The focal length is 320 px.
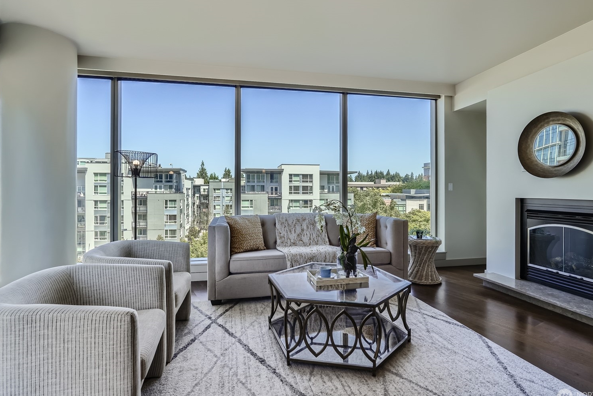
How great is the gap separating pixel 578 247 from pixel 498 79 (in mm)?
2112

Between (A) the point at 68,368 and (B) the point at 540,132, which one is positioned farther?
(B) the point at 540,132

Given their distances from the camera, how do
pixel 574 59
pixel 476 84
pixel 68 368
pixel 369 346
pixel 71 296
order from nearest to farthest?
pixel 68 368, pixel 71 296, pixel 369 346, pixel 574 59, pixel 476 84

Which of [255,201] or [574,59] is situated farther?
[255,201]

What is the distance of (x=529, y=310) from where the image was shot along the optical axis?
9.96 ft

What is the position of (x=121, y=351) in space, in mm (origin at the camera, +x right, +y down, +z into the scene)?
(-656, 574, 1235)

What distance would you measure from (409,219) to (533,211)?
5.35ft

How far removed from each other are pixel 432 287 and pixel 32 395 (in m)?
3.61

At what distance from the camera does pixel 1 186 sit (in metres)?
2.87

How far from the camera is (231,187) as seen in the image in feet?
14.0

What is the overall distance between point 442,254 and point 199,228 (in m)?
3.43

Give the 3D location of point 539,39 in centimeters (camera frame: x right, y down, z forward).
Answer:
(246, -161, 324)

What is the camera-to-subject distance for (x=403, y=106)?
4.86m

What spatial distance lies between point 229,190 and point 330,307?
7.08 feet

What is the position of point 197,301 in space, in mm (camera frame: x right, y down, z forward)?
(-990, 1035, 3284)

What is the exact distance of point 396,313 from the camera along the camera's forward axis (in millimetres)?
2916

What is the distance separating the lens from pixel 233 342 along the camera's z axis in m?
2.37

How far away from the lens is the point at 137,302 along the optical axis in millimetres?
1849

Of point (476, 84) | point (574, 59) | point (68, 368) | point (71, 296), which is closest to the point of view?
point (68, 368)

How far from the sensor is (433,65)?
155 inches

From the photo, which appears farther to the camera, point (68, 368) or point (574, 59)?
point (574, 59)

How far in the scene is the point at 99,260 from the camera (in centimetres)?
205

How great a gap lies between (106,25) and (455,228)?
16.0ft
